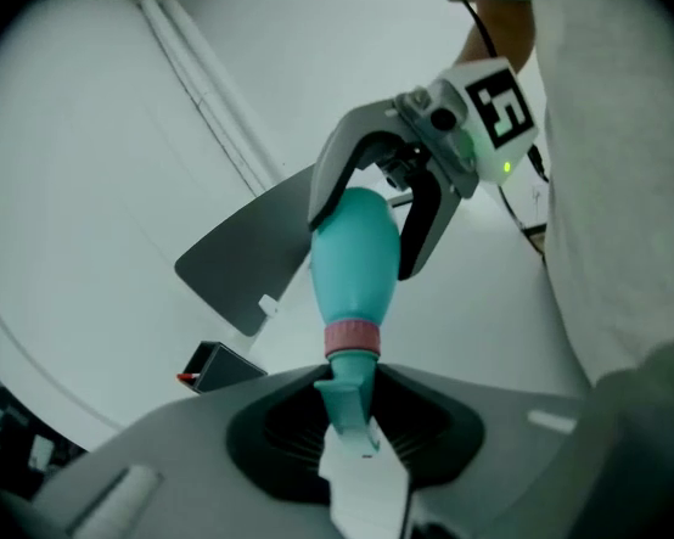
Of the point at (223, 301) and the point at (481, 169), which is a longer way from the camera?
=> The point at (223, 301)
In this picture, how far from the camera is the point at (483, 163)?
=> 11.1 cm
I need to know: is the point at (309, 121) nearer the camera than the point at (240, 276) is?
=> No
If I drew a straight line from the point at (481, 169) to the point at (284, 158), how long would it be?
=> 98.8 cm
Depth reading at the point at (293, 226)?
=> 58.8 cm
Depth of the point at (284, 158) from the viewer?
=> 87.0 cm
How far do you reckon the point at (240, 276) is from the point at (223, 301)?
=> 7.0 cm
